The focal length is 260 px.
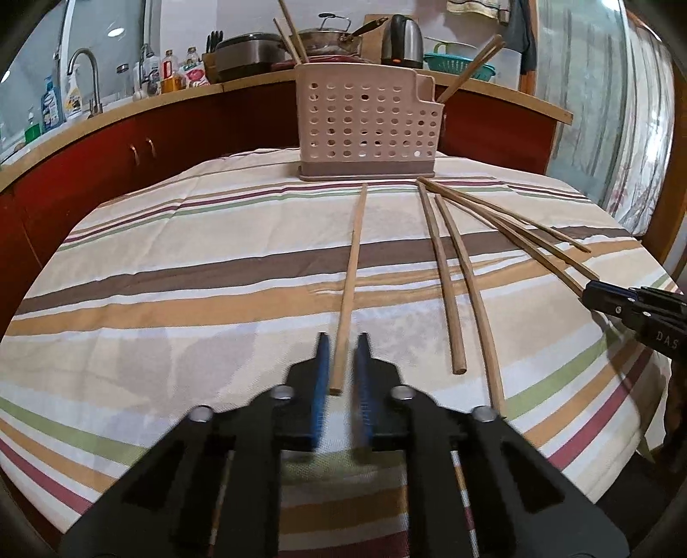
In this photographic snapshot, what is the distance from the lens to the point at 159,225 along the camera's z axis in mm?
234

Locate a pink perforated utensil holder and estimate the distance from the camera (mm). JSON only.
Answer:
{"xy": [365, 125], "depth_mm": 271}

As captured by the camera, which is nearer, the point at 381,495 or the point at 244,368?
the point at 381,495

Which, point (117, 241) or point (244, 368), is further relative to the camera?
point (117, 241)

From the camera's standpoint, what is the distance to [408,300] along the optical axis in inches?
6.25

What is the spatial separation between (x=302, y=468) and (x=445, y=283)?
0.138 metres

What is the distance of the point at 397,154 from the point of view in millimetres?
303

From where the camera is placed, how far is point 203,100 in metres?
0.655

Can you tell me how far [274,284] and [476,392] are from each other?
0.135m

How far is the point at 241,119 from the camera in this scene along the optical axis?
785 mm

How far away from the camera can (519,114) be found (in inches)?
19.62

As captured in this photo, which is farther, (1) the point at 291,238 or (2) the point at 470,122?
(2) the point at 470,122

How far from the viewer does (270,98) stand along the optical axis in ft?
2.312

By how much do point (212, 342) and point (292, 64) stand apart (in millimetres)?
967

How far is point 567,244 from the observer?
0.721 ft

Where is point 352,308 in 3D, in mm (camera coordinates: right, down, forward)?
(5, 18, 154)

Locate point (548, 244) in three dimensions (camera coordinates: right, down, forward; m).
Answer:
(0.207, -0.034, 0.208)

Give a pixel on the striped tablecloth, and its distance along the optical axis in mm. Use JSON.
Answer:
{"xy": [171, 257], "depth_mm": 190}

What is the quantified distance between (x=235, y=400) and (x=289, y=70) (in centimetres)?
87.5
